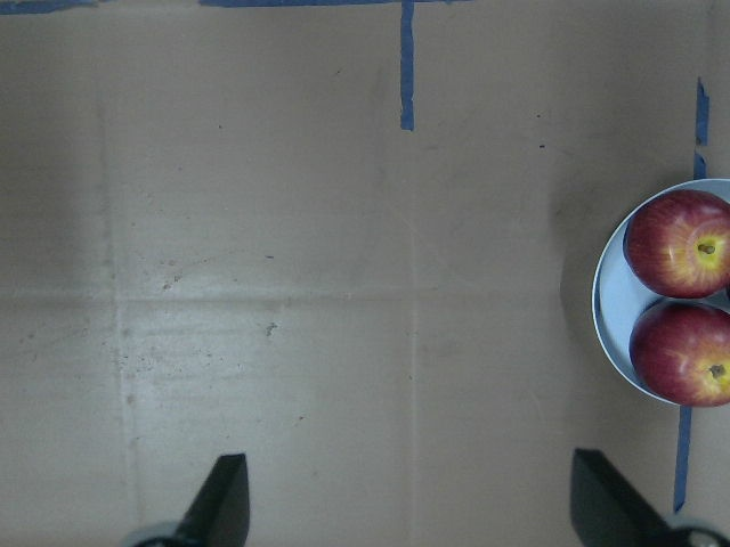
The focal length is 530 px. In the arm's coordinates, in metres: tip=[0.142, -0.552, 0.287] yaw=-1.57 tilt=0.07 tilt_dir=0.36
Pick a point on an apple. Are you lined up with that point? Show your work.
Apple: pixel (678, 233)
Going straight down, the gripper lands at: (390, 325)
Offset right in the image: about 0.197 m
Offset up in the image: about 0.071 m
Image right, in the arm's axes = (cos(yaw), sin(yaw)) = (cos(-1.57), sin(-1.57)) = (0.001, -1.000)
Image up, in the arm's axes = (-sin(yaw), cos(yaw)) = (1.000, 0.001)
Move = offset right * image right + offset up * image up = 0.197 * (0.001, -1.000) + 0.071 * (1.000, 0.001) = (0.071, -0.197) m
New position = tip + move = (0.142, -0.552) + (0.071, -0.197) = (0.213, -0.749) m
Distance to move = sqrt(0.071^2 + (-0.197)^2) = 0.209 m
Lined up (within 0.02 m)? 0.209 >= 0.02, so no
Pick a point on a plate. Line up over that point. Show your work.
Plate: pixel (622, 296)
Going straight down, the gripper lands at: (390, 325)
Offset right in the image: about 0.188 m
Offset up in the image: about 0.021 m
Image right, in the arm's axes = (cos(yaw), sin(yaw)) = (cos(-1.57), sin(-1.57)) = (0.001, -1.000)
Image up, in the arm's axes = (-sin(yaw), cos(yaw)) = (1.000, 0.001)
Move = offset right * image right + offset up * image up = 0.188 * (0.001, -1.000) + 0.021 * (1.000, 0.001) = (0.021, -0.188) m
New position = tip + move = (0.142, -0.552) + (0.021, -0.188) = (0.163, -0.740) m
Distance to move = sqrt(0.021^2 + (-0.188)^2) = 0.189 m
Lined up to begin with (within 0.02 m)? 0.189 >= 0.02, so no
